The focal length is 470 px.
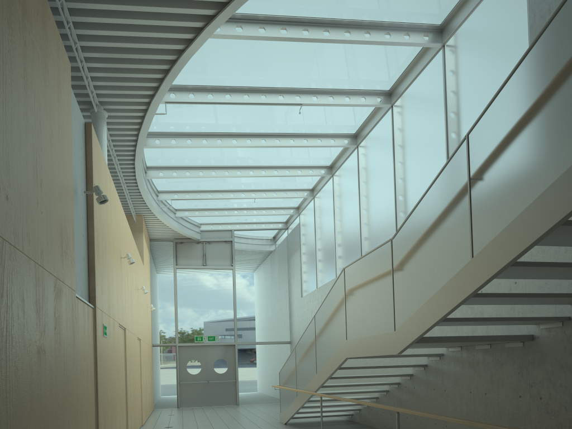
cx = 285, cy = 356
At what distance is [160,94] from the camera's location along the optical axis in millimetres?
6864

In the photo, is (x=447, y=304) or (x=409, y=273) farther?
(x=409, y=273)

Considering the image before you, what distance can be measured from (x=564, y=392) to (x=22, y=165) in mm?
5064

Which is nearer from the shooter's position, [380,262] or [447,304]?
[447,304]

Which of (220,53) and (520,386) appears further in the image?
(220,53)

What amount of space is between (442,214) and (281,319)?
500 inches

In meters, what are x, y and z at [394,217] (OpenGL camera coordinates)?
(1.96, 2.51, -8.55)

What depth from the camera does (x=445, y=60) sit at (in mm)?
6827

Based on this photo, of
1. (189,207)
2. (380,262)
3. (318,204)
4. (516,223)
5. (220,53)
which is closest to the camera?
(516,223)

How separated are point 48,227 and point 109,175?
3684 millimetres

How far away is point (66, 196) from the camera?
399 cm

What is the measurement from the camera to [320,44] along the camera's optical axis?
6930 mm

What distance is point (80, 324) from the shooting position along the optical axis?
4584 millimetres

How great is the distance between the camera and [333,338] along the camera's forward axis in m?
7.15

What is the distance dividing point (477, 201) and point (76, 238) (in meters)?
3.69

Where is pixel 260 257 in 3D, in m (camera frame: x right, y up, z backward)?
(-0.89, 3.48, -16.62)

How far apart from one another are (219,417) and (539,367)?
8782 millimetres

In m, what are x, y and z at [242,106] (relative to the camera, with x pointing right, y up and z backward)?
(-0.78, 4.47, -8.51)

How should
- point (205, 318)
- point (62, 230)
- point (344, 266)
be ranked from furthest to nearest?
point (205, 318) → point (344, 266) → point (62, 230)

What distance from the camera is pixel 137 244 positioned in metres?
12.9

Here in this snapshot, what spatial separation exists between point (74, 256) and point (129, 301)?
4.70 metres

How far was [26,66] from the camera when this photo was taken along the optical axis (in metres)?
3.00

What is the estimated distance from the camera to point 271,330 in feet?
54.6
